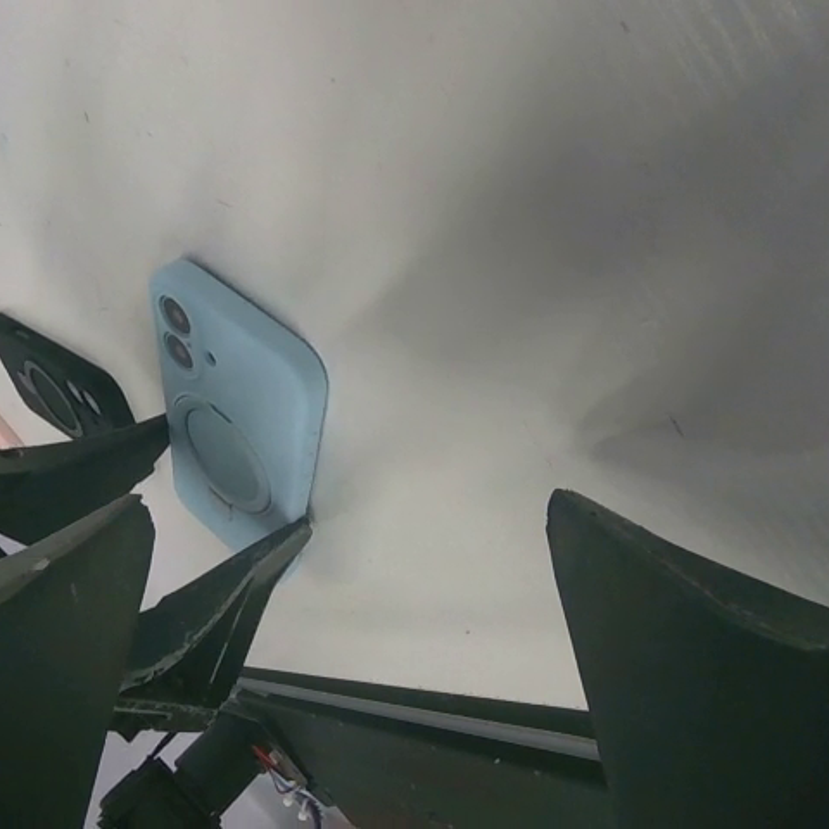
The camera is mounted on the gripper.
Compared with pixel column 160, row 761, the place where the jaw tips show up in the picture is higher.
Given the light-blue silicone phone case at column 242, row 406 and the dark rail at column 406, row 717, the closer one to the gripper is the light-blue silicone phone case.
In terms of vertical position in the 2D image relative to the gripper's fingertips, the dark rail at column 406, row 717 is further down.
